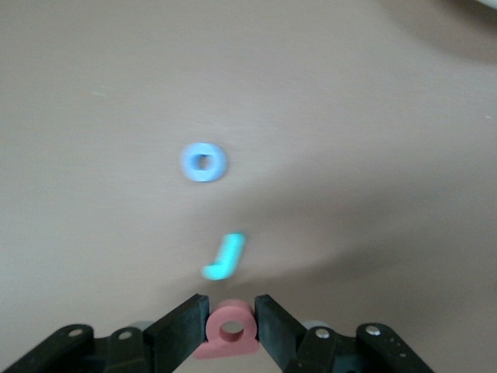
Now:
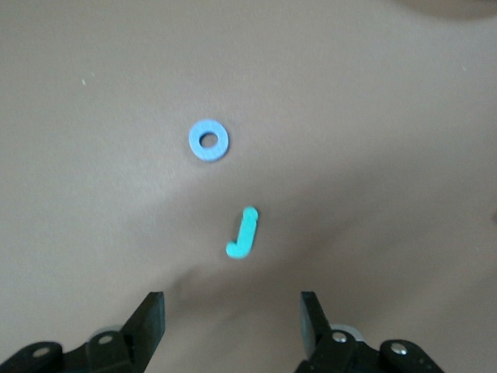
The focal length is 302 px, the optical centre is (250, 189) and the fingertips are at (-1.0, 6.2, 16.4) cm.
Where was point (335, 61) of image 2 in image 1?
[342, 95]
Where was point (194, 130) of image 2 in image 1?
[191, 151]
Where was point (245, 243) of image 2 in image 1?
[223, 266]
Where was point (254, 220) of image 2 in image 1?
[237, 245]
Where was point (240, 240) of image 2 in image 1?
[218, 263]
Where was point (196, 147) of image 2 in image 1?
[191, 167]
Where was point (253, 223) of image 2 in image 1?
[236, 247]
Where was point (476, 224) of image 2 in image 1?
[476, 286]
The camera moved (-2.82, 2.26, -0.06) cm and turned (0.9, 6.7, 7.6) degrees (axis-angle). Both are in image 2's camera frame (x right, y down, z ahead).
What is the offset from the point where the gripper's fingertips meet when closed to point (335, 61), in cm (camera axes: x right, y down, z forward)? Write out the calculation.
Same point in image 1: (342, 95)
Lens distortion: small
Corrected for the turn = (342, 95) rotated by (-0.9, -6.7, -7.6) degrees = (292, 94)
Parallax in x = 292 - 335 = -43 px
Pixels from centre = 292 - 250 = 42 px
Depth = (focal length * move right - pixels from centre * move ahead) / parallax = (302 * (-2.82) - 42 * (-0.06)) / (-43) = (-851.64 - (-2.52)) / (-43) = -849.12 / (-43) = 19.7 cm
Right of the camera: about 5.5 cm
Down from the camera: about -8.5 cm
Offset = (right, down, depth) - fingertips = (5.5, -8.5, 19.7) - (-1.0, 6.2, 16.4) = (6.5, -14.7, 3.3) cm
Between the fingers? no
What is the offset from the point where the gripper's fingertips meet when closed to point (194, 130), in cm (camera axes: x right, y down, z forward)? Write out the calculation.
Same point in image 1: (191, 151)
Lens distortion: small
Corrected for the turn = (191, 151) rotated by (-0.9, -6.7, -7.6) degrees = (149, 165)
Parallax in x = 149 - 194 = -45 px
Pixels from centre = 149 - 250 = -101 px
Depth = (focal length * move right - pixels from centre * move ahead) / parallax = (302 * (-2.82) - (-101) * (-0.06)) / (-45) = (-851.64 - 6.06) / (-45) = -857.7 / (-45) = 19.1 cm
Right of the camera = (x - centre x) * depth / focal length = (194 - 250) * 19.1 / 302 = -3.5 cm
Down from the camera = (y - centre y) * depth / focal length = (130 - 189) * 19.1 / 302 = -3.7 cm
Offset = (right, down, depth) - fingertips = (-3.5, -3.7, 19.1) - (-1.0, 6.2, 16.4) = (-2.5, -9.9, 2.7) cm
Between the fingers? no
